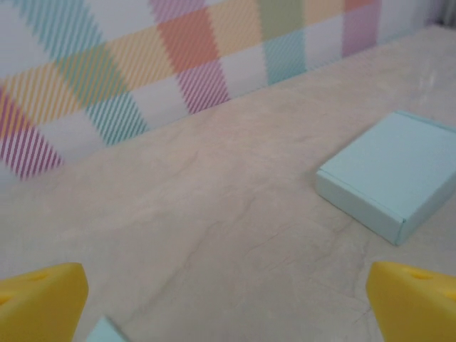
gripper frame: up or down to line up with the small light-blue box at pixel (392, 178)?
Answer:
down
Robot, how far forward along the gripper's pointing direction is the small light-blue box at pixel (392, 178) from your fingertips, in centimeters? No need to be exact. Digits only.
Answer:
19
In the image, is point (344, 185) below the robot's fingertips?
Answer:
no
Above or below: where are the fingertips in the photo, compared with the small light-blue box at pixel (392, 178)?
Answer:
below
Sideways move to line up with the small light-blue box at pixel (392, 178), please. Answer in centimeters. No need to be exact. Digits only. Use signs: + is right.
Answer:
18
